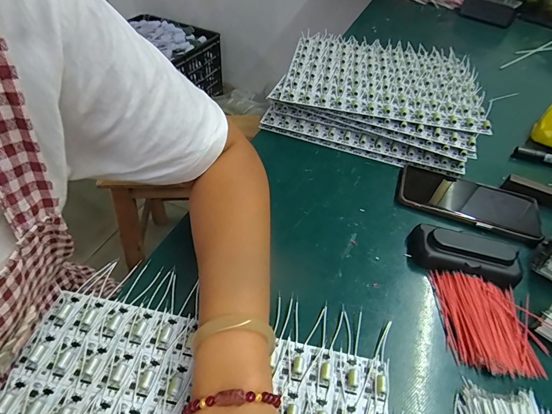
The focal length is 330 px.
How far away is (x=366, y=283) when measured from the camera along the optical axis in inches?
13.20

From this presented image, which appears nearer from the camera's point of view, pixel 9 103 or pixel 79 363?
pixel 9 103

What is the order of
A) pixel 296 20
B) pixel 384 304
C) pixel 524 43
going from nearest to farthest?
pixel 384 304, pixel 524 43, pixel 296 20

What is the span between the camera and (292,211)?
1.286 feet

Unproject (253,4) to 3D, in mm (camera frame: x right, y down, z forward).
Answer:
(-93, -837, 1384)

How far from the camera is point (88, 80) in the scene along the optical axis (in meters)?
0.210

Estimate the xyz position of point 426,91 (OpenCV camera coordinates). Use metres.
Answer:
(0.230, -0.176, 0.510)

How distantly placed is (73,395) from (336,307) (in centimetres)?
22.4

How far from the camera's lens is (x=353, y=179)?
1.445 ft

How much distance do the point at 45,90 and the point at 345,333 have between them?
0.285 metres

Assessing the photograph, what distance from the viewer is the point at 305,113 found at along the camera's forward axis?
1.622 feet

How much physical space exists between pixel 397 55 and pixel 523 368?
1.693 feet

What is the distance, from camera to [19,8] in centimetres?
16.8

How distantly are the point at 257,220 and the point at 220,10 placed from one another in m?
1.519

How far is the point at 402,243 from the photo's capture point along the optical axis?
14.74 inches

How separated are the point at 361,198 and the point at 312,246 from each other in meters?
0.103

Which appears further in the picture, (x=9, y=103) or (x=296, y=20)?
(x=296, y=20)

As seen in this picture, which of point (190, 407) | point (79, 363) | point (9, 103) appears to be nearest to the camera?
point (9, 103)

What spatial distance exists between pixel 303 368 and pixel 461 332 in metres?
0.151

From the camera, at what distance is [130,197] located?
2.507 ft

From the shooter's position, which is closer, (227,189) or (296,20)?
(227,189)

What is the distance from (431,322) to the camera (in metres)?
0.314

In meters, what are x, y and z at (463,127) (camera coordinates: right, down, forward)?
(0.255, -0.108, 0.456)
